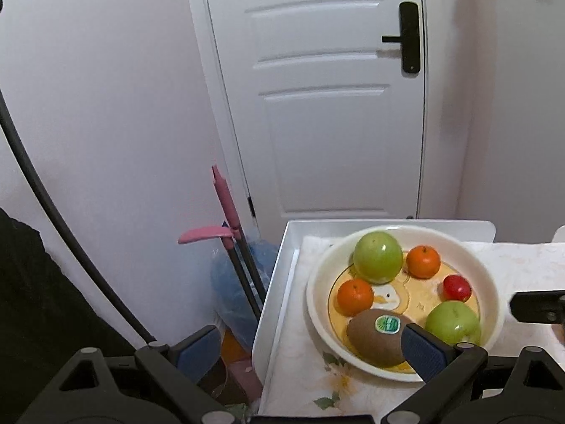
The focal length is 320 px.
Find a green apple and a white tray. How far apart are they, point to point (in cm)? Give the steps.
Green apple: pixel (377, 255), depth ≈ 31.8 cm
White tray: pixel (466, 230), depth ≈ 37.0 cm
Difference across the image ≈ 13.6 cm
Depth difference = 37.0 − 31.8 = 5.2 cm
Total distance = √(difference across the image² + depth difference²) = √(13.6² + 5.2²) = 14.6 cm
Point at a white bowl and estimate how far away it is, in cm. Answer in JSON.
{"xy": [454, 253], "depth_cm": 34.3}
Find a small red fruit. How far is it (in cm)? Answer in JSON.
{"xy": [457, 288], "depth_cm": 29.9}
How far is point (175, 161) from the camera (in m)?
0.901
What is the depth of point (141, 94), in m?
0.685
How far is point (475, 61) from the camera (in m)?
0.857
